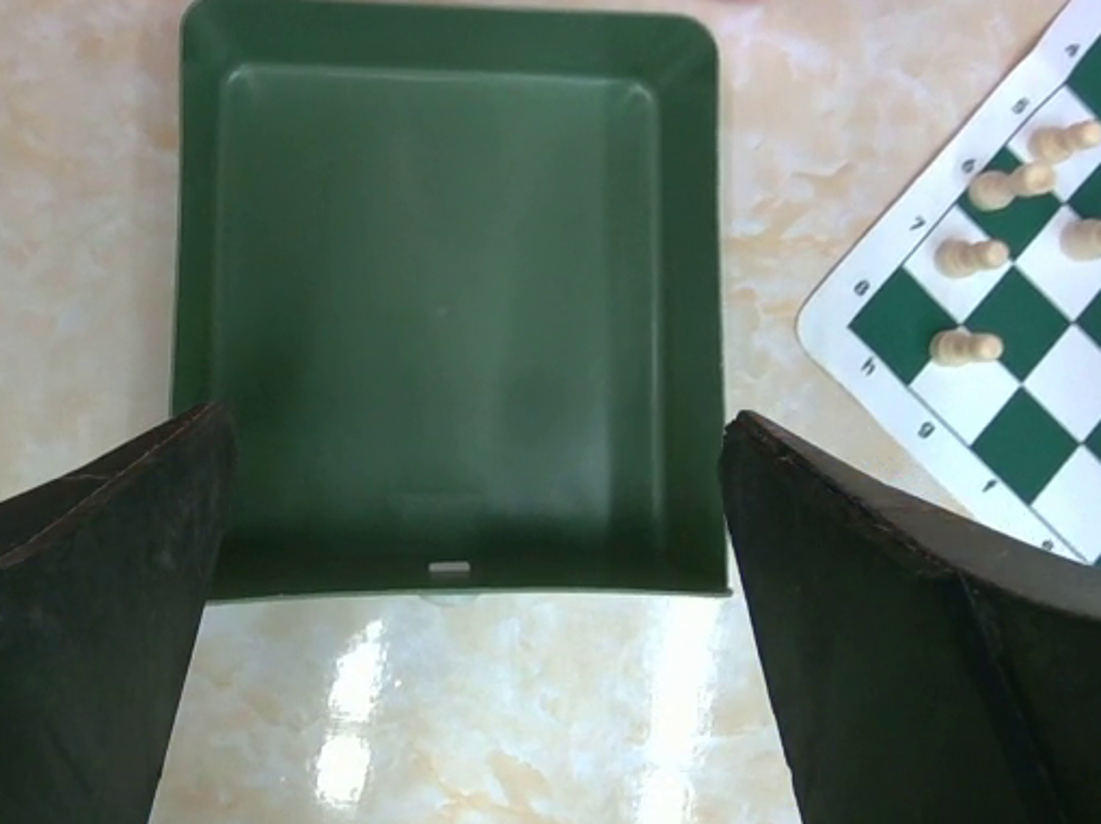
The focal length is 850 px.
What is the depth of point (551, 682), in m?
0.33
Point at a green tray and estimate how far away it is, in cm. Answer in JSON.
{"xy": [447, 253], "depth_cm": 33.6}
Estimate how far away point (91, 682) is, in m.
0.10
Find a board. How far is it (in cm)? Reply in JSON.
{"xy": [1020, 432], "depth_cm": 35.6}
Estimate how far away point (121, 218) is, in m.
0.33
